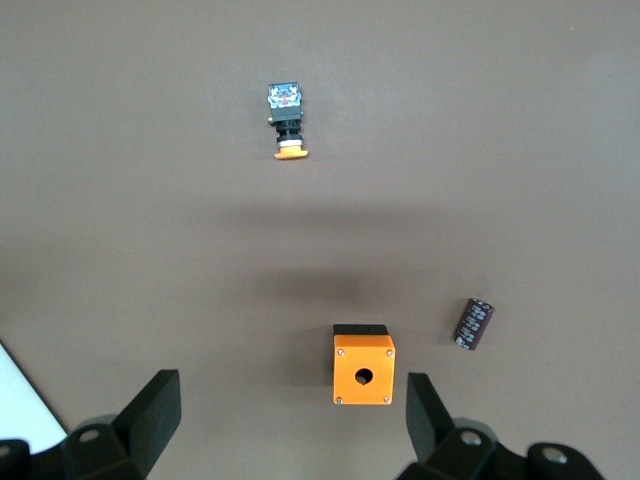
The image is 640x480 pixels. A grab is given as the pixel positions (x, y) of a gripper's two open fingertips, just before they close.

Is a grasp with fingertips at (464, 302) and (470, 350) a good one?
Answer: No

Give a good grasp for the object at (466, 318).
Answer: [[443, 317], [491, 336]]

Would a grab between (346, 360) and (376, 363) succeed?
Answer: No

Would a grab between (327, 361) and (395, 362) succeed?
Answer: Yes

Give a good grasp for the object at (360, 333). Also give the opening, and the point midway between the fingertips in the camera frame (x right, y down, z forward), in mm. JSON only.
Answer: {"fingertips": [[326, 362], [396, 362]], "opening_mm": 90, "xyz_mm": [50, 154, 494]}

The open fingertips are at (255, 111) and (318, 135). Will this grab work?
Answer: Yes

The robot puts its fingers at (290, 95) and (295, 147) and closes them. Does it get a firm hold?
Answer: No

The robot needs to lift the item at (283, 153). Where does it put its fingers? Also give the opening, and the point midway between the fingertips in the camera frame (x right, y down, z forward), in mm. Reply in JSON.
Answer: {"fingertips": [[262, 124], [311, 119]], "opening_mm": 58, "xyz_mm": [-41, -138, 449]}

